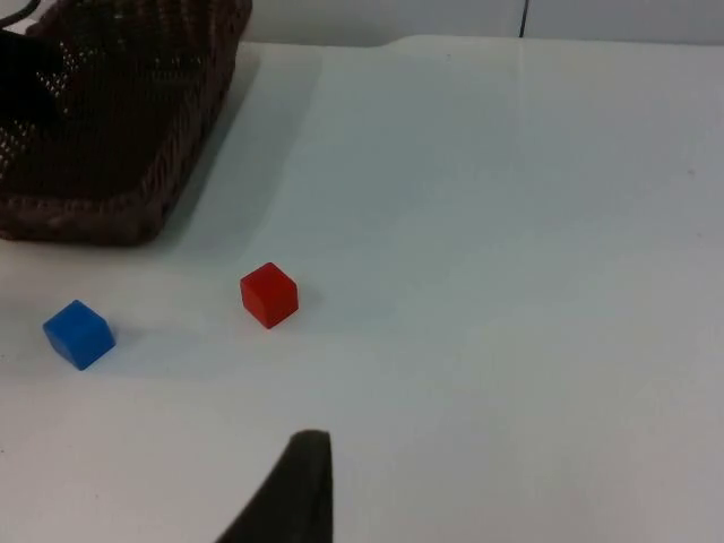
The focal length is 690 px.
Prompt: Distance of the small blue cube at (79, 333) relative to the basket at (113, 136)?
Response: 24.8cm

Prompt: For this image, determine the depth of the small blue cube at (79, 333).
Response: 45.8cm

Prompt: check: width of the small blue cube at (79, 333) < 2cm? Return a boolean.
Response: False

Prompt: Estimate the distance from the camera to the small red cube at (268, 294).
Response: 47.6cm

